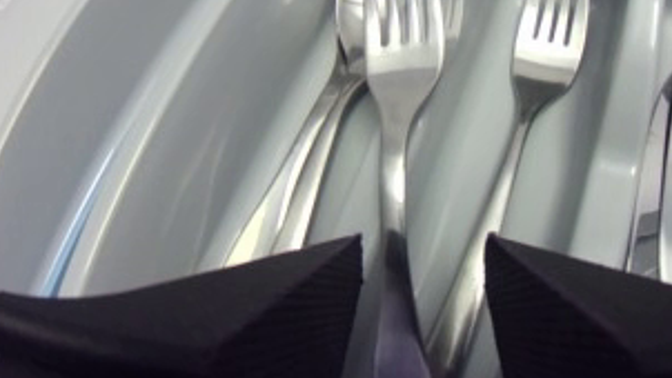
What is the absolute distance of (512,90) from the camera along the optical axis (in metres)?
0.166

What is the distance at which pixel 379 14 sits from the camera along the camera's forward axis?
0.137 m

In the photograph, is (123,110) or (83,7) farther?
(123,110)

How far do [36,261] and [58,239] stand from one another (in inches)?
0.61

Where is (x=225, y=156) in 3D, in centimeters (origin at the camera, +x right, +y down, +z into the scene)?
(-3.9, -1.0, 17.4)

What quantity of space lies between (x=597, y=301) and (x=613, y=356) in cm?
1.2

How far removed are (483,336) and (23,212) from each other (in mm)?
187

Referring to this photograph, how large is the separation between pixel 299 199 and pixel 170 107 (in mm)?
54

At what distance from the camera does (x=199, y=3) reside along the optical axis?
24.0 centimetres

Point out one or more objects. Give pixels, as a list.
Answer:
- spoon (354, 12)

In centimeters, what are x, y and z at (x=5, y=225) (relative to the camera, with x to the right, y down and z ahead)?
(-14.2, 2.1, 18.3)

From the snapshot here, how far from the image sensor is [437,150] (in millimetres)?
154

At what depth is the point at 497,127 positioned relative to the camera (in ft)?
0.534

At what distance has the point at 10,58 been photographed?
1.006 feet

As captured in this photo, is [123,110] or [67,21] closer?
[67,21]

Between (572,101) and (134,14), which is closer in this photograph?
(572,101)

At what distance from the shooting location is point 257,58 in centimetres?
17.4

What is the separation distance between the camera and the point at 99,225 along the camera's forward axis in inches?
5.43
